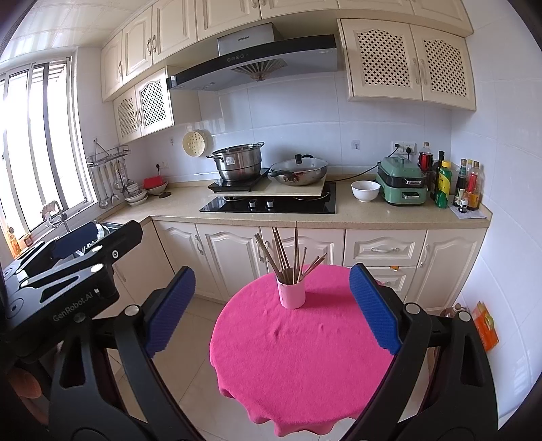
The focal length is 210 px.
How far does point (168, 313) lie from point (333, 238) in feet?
2.954

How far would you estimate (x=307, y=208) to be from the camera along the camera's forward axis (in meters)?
1.026

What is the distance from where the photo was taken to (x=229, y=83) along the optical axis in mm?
1191

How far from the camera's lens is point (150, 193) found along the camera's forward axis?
1.673 metres

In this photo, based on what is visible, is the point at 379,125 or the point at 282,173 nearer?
the point at 282,173

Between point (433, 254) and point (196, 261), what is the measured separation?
1391mm

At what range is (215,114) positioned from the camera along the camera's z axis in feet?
4.667

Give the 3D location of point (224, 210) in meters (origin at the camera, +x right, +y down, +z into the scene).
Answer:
(-0.269, 0.010, 1.131)

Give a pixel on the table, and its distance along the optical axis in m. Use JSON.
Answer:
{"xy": [304, 366], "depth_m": 0.398}

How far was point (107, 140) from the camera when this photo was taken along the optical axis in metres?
1.313

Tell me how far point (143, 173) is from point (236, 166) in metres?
1.217

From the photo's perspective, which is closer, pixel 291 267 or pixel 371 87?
pixel 291 267

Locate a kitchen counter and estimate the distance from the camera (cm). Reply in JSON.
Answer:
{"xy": [372, 212], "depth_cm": 89.3}

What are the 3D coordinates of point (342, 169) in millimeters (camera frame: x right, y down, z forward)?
(460, -265, 1320)

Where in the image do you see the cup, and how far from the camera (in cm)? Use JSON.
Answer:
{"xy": [291, 294], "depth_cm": 56.0}

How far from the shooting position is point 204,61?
1124mm

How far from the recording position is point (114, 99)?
1.260 meters

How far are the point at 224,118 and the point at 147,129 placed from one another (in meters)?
0.606

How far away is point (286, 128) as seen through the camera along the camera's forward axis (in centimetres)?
132.4

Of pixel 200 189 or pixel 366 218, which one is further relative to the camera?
pixel 200 189
